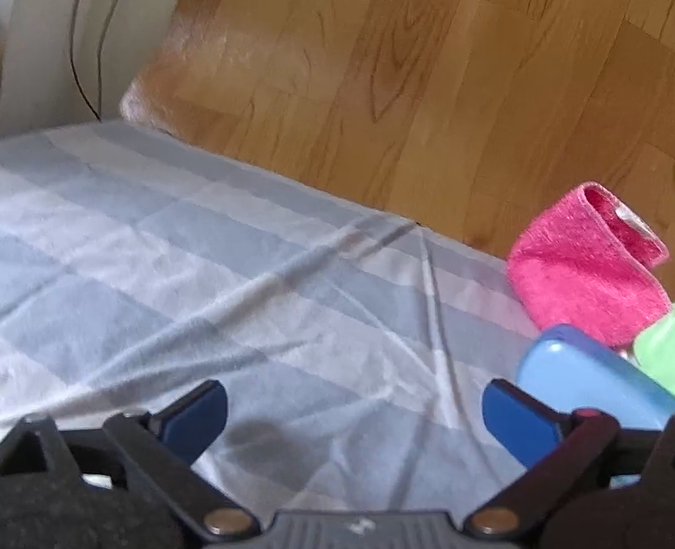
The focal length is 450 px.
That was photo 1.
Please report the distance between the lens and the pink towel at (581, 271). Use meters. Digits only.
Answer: 0.290
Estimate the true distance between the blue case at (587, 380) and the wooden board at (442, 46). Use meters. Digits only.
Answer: 0.373
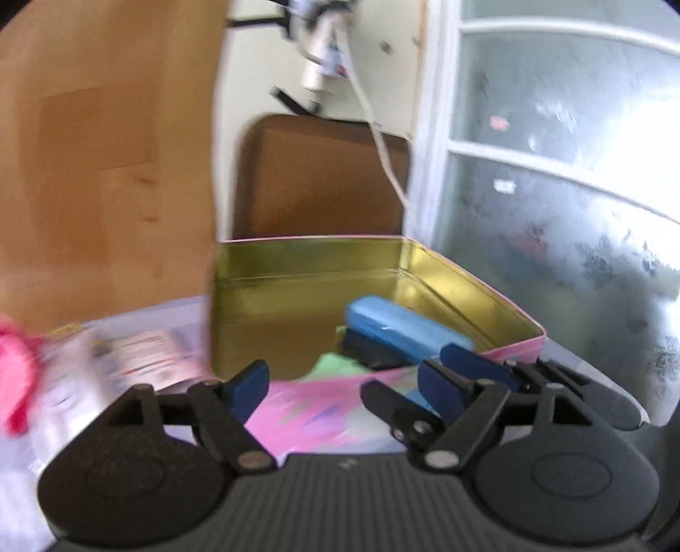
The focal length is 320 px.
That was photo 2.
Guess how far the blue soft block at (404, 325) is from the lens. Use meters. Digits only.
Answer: 0.306
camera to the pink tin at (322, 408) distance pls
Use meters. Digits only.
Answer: 0.189
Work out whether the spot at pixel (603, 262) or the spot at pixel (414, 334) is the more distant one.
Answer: spot at pixel (603, 262)
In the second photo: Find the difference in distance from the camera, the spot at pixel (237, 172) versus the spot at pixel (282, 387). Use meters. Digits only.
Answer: 0.242
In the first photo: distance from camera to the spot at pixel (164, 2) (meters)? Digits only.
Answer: 0.444
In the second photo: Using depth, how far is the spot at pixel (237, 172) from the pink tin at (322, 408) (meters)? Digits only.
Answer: 0.363
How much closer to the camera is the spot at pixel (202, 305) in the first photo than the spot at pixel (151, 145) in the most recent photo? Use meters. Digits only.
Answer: 0.125
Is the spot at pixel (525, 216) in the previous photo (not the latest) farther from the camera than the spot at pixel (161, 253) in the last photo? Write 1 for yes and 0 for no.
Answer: 1
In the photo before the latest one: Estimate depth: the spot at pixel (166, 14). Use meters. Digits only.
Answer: 0.449
